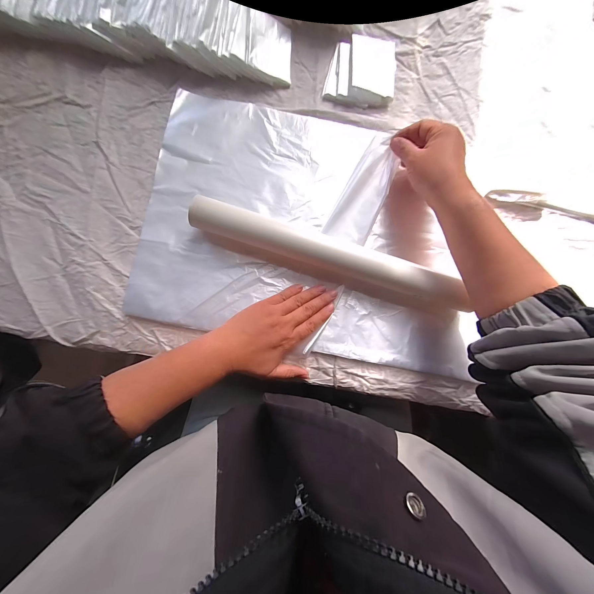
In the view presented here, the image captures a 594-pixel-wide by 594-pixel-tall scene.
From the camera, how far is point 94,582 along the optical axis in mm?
127

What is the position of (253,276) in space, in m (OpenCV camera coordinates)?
(-0.056, -0.027, 0.337)

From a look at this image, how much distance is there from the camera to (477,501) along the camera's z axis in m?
0.185

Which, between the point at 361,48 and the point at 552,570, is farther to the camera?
the point at 361,48

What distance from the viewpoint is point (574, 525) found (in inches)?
6.07

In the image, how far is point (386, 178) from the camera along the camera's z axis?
1.114ft

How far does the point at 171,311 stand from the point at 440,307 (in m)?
0.347

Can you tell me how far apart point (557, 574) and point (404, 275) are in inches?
9.61

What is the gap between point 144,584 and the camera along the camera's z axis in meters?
0.135

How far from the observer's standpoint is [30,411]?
0.655ft

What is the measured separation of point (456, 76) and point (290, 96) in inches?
9.66

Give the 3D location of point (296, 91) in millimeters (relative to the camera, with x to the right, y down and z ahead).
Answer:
(0, -294, 372)

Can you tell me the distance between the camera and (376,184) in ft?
1.117

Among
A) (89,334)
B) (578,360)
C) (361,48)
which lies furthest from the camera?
(361,48)

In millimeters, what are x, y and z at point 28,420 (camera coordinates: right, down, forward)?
(-200, 92, 194)

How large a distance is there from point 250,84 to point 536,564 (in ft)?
1.768

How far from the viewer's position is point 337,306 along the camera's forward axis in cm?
33.9

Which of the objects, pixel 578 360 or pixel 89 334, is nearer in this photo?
pixel 578 360

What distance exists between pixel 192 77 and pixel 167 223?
0.707 feet

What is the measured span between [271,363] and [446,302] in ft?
0.786

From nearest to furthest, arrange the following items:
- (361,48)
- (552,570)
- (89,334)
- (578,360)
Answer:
1. (552,570)
2. (578,360)
3. (89,334)
4. (361,48)

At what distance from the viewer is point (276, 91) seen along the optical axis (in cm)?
37.0
